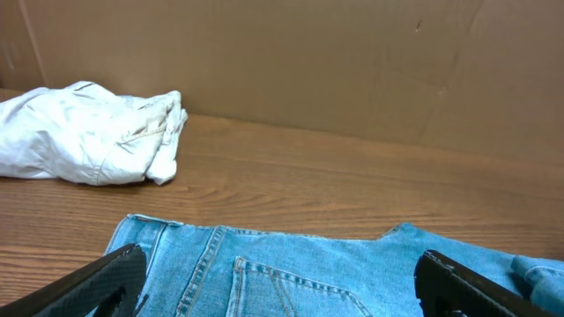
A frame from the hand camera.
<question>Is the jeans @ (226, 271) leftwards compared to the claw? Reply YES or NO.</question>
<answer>YES</answer>
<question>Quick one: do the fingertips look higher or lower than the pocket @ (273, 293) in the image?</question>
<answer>higher</answer>
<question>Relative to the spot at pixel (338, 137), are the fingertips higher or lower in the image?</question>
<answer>lower</answer>
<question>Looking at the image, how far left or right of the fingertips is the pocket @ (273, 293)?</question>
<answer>left: 0.009 m</answer>
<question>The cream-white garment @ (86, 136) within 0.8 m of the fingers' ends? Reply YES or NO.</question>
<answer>YES</answer>
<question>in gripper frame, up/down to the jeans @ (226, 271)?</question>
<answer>down: 0.149 m</answer>
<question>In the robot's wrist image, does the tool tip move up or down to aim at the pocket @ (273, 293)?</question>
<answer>down</answer>
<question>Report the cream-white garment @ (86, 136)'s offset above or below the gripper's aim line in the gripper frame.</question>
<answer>down: 0.060 m</answer>
